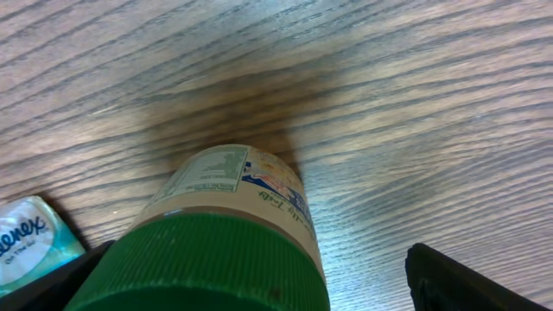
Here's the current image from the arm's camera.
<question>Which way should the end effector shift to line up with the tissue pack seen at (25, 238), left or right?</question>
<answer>left</answer>
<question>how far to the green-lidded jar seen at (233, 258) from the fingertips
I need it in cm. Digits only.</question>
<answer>3.7</answer>
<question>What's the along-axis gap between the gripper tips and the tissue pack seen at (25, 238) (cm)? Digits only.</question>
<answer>1.9</answer>
